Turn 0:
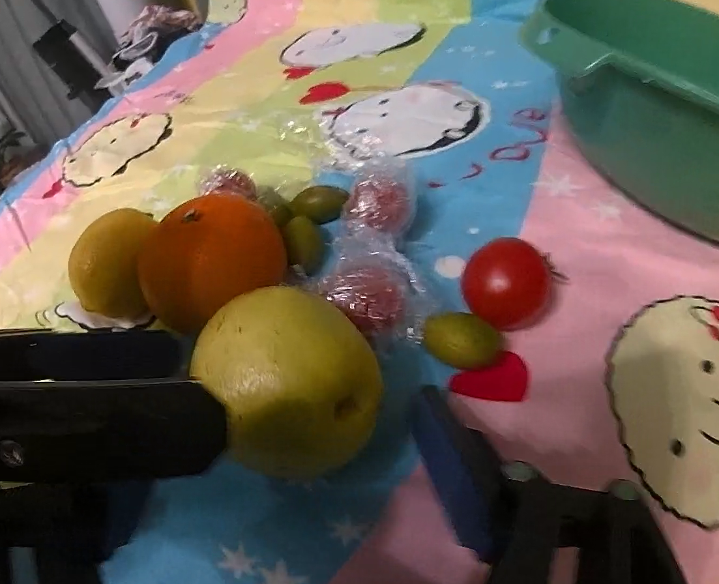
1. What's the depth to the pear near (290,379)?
9.3 centimeters
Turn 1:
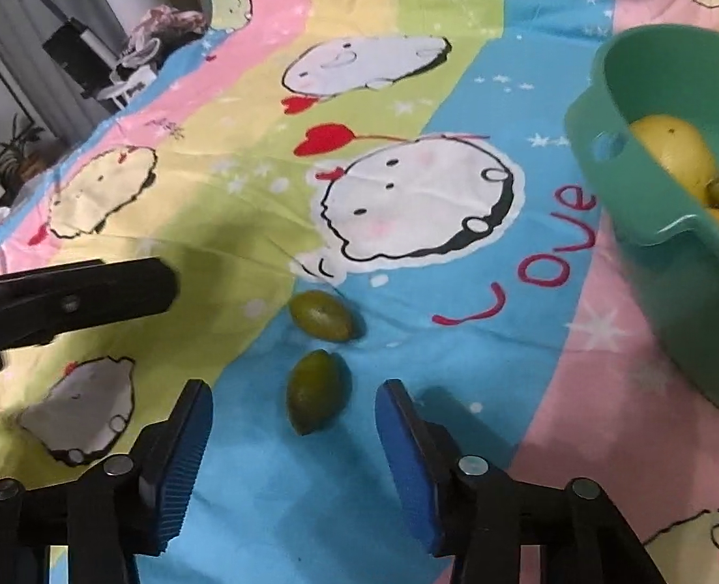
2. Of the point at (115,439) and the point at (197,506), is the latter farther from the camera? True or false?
False
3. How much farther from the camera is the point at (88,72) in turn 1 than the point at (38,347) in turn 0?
84.7 centimeters
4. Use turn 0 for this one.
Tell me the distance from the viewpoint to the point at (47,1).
91.9 centimeters
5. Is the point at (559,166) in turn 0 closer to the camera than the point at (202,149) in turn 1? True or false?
True
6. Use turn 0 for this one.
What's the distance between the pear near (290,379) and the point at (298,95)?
28.9 centimeters
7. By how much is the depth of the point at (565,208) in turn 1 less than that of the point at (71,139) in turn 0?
21.7 centimeters
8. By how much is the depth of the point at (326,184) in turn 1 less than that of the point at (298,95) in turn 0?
8.1 centimeters
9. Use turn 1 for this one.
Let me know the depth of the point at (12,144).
151.4 centimeters
